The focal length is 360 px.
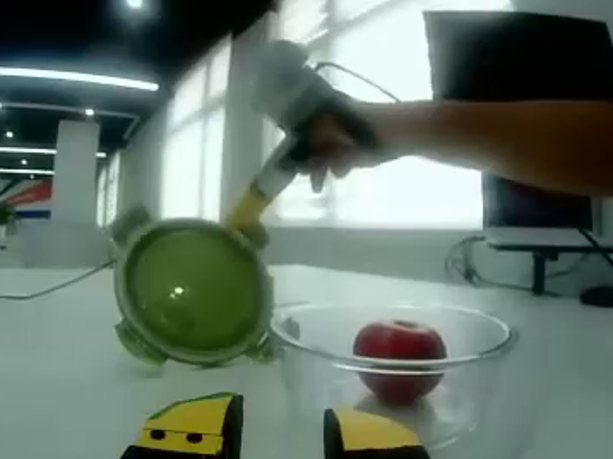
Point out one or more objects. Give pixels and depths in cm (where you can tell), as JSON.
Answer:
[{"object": "red tomato", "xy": [399, 350], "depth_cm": 22.2}, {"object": "round green lid", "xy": [184, 293], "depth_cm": 32.3}, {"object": "clear glass bowl", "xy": [483, 326]}, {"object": "dark monitor", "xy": [526, 57], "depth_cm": 80.8}]

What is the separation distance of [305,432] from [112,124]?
6016mm

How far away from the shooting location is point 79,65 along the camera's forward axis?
3.287 m

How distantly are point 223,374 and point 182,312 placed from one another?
7.0 cm

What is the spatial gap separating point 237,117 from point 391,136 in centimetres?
270.8

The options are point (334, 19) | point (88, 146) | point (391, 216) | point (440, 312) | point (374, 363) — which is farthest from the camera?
point (88, 146)

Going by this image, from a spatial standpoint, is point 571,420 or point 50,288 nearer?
point 571,420

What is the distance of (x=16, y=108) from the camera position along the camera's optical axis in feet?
11.727

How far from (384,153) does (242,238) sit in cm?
17.0

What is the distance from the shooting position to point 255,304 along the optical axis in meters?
0.349

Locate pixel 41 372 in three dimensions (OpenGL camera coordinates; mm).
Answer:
(-219, -116, -224)

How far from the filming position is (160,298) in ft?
1.012

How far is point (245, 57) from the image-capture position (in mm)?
2816

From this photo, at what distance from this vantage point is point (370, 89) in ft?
5.722

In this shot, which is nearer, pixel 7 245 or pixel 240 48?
pixel 7 245

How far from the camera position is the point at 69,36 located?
2728 mm

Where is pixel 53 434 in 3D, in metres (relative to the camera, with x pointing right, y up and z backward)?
(-0.146, -0.117, -0.146)

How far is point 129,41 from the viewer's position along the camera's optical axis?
10.492 feet
